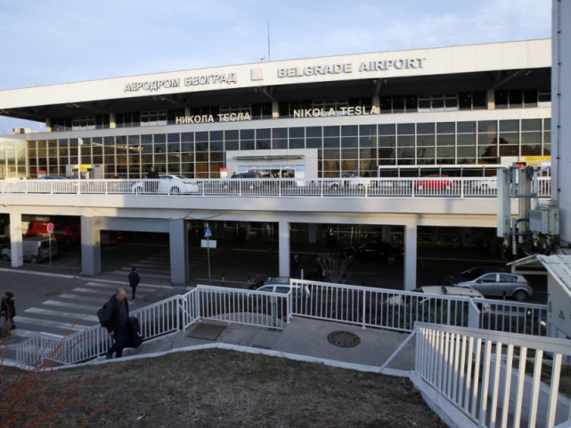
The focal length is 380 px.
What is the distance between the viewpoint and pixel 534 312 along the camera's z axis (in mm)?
7874

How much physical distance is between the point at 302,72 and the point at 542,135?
1551cm

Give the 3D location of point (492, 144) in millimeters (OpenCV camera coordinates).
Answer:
(13034, -4390, 24305)

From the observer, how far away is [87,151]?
31.3m

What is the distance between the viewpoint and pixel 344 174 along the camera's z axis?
2648 cm

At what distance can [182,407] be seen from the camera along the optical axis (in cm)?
479

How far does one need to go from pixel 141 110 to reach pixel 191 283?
19.1 m

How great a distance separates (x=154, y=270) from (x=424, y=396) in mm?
18737

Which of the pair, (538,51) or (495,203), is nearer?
(495,203)

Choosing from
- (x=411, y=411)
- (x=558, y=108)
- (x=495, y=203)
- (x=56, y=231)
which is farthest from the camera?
(x=56, y=231)

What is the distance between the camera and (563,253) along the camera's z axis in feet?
25.2

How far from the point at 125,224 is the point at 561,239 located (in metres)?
18.2

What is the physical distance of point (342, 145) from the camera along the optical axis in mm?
26242

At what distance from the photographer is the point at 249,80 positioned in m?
26.4

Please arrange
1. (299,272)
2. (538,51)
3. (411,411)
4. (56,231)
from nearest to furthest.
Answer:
(411,411)
(299,272)
(538,51)
(56,231)

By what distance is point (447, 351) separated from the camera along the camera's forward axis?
14.2ft

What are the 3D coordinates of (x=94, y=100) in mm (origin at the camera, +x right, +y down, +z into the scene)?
(-14870, -8890, 29148)

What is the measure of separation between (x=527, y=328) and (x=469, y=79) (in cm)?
2100

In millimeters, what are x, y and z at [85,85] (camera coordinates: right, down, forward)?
(-15757, -10081, 29358)

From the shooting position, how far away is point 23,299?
15886mm

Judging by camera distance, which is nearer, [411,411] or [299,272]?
[411,411]

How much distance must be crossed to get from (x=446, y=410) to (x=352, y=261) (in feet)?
61.7

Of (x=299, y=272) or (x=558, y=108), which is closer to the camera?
(x=558, y=108)
